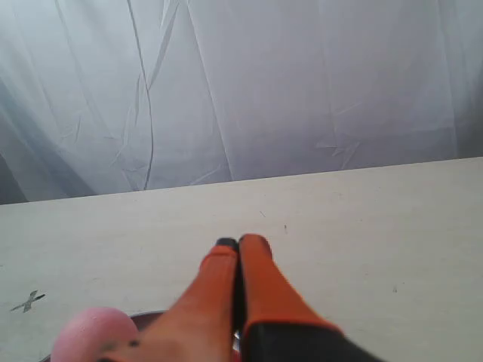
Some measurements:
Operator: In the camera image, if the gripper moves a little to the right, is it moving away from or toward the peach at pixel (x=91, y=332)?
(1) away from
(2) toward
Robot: (1)
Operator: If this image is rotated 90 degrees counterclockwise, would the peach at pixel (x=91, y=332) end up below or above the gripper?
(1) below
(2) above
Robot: (1)
